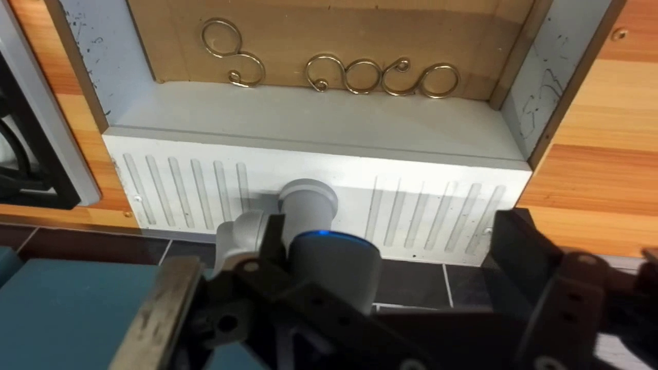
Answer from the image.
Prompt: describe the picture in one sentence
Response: A black gripper is in front of a white ledge in an open recess, with curly gold wire pieces on the ledge, a dark cylinder with a blue rim below it, and orange wood-look panels on both sides.

Prompt: Tell me the distance between the spot at pixel [546, 166] and the grooved ledge @ [437, 216]. Report lengths in mm. Answer in a sentence.
Response: It's about 86 millimetres.

Prompt: Could you estimate how far the grooved ledge @ [437, 216] is from the camera? Report lengths in mm. Tell me briefly.
Response: Around 309 millimetres.

Prompt: Compare the spot at pixel [546, 166] with the spot at pixel [541, 246]: which one is closer to the camera? Tell me briefly.
Response: Should be the spot at pixel [541, 246].

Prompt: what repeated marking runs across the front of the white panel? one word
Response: grooves

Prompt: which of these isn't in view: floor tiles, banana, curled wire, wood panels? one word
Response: banana

